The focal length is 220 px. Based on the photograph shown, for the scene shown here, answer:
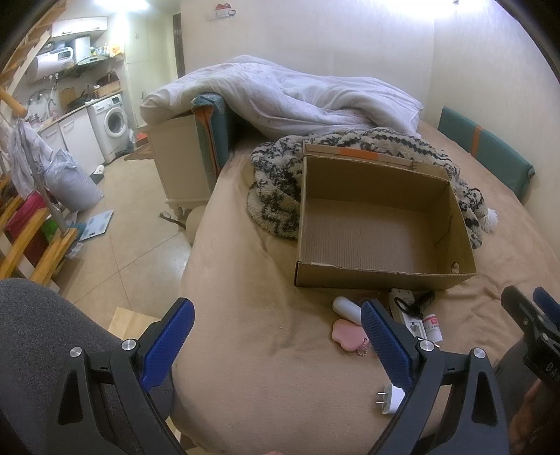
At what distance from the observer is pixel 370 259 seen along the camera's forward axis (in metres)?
0.347

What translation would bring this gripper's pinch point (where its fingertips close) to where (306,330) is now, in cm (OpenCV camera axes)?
(3.8, 9.1, 14.2)

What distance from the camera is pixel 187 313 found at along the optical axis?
10.0 centimetres

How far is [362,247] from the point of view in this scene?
35.9cm

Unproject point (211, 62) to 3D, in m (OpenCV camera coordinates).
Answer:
(-0.534, -1.419, 1.256)

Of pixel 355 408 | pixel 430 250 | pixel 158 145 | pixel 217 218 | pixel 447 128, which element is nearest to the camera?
pixel 355 408

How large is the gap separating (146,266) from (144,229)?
0.300m

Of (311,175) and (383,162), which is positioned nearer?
(311,175)

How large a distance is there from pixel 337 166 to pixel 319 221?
106 millimetres

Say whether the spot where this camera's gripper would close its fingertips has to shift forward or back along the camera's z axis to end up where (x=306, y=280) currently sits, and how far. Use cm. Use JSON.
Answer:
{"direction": "forward", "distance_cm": 16.2}

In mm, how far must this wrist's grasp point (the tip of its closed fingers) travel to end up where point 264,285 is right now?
198

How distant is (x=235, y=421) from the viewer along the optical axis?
18.5cm

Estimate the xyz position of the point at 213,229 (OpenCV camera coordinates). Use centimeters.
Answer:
(-12.8, -1.9, 41.8)

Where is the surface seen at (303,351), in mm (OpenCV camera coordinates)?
(33, 147, 252)

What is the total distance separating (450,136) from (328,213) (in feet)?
4.982

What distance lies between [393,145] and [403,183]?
10.00 inches

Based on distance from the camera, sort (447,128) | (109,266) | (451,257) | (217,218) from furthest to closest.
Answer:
(447,128) > (109,266) > (217,218) > (451,257)

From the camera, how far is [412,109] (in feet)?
2.934

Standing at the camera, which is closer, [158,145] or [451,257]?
[451,257]

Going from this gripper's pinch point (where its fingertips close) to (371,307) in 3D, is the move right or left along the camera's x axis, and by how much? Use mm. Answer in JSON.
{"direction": "right", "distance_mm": 47}

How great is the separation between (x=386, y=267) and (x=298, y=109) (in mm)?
530

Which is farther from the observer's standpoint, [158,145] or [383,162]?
[158,145]

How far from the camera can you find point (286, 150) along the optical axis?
19.84 inches

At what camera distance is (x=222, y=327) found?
0.904 feet

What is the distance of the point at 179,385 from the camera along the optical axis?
0.698 feet

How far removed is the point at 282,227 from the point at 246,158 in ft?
1.124

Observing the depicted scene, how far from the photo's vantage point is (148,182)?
1495 mm
